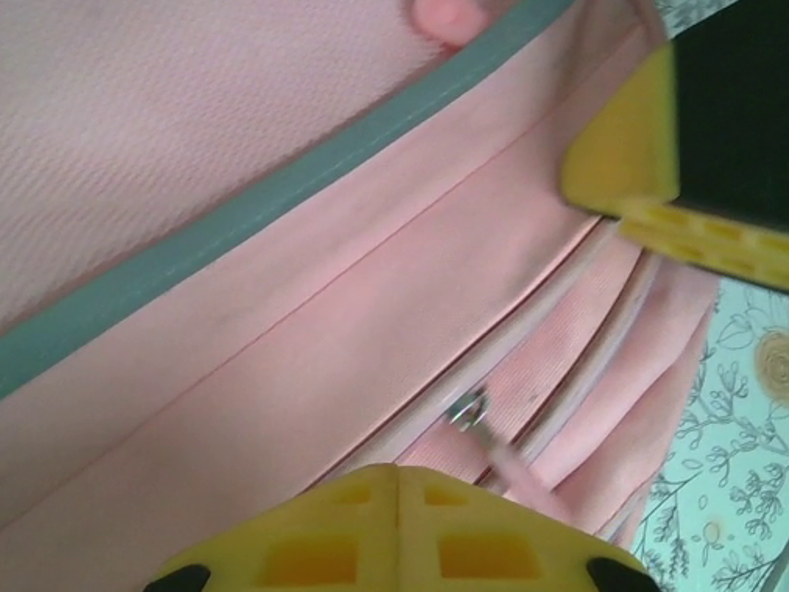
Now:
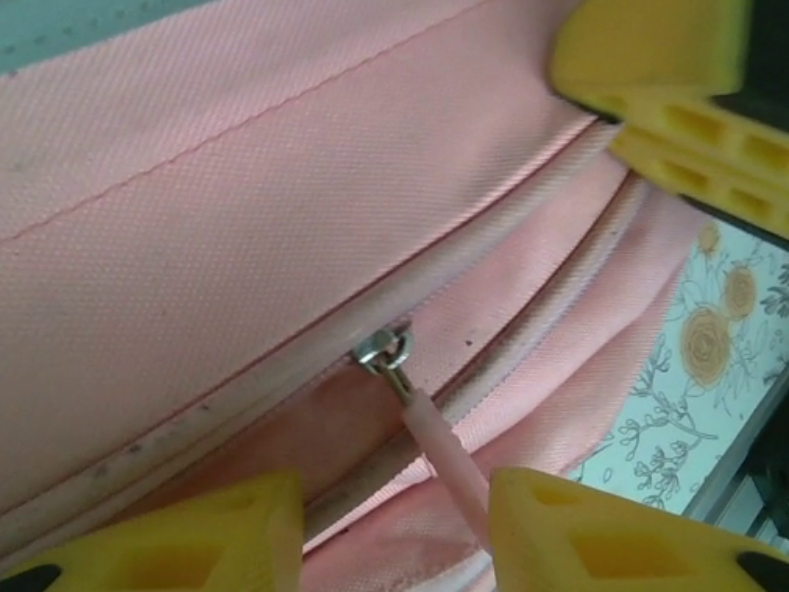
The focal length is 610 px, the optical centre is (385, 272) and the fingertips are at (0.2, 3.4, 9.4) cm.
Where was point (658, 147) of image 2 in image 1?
[653, 232]
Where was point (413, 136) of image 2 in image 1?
[468, 255]
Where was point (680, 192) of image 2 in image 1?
[686, 260]
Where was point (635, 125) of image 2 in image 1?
[630, 220]
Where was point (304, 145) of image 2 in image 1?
[394, 274]
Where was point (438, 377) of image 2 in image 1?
[513, 426]
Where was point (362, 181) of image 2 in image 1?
[436, 292]
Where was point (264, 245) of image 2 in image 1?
[376, 346]
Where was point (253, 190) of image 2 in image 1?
[364, 310]
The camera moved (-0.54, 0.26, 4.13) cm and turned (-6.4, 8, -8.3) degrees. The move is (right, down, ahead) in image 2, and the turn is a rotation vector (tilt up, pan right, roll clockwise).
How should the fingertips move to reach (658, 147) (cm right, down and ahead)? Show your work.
In image 1: (653, 232)
Lens distortion: small
With the camera's turn undone = (653, 232) rotated by (6.4, -8, 8.3) degrees = (567, 198)
Parallax in x = 567 − 658 = -91 px
Pixels from centre = 567 − 385 = 182 px
Depth = (focal length × move right − pixels from centre × move ahead) ÷ parallax = (610 × (-0.54) − 182 × 4.13) ÷ (-91) = (-329.4 − 751.66) ÷ (-91) = -1081.06 ÷ (-91) = 11.9 cm
Right of the camera = (x − centre x) × depth ÷ focal length = (658 − 385) × 11.9 ÷ 610 = 5.3 cm
Down from the camera = (y − centre y) × depth ÷ focal length = (147 − 272) × 11.9 ÷ 610 = -2.4 cm
Offset = (right, down, depth) − fingertips = (5.3, -2.4, 11.9) − (0.2, 3.4, 9.4) = (5.1, -5.8, 2.5) cm
Is that point where the fingertips would close? no
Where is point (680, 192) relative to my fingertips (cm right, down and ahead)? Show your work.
In image 1: (686, 260)
Lens distortion: small
With the camera's turn undone = (686, 260) rotated by (6.4, -8, 8.3) degrees = (591, 230)
Parallax in x = 591 − 680 = -89 px
Pixels from centre = 591 − 385 = 206 px
Depth = (focal length × move right − pixels from centre × move ahead) ÷ parallax = (610 × (-0.54) − 206 × 4.13) ÷ (-89) = (-329.4 − 850.78) ÷ (-89) = -1180.18 ÷ (-89) = 13.3 cm
Right of the camera = (x − centre x) × depth ÷ focal length = (680 − 385) × 13.3 ÷ 610 = 6.4 cm
Down from the camera = (y − centre y) × depth ÷ focal length = (192 − 272) × 13.3 ÷ 610 = -1.7 cm
Offset = (right, down, depth) − fingertips = (6.4, -1.7, 13.3) − (0.2, 3.4, 9.4) = (6.2, -5.1, 3.9) cm
Is that point where the fingertips would close? no
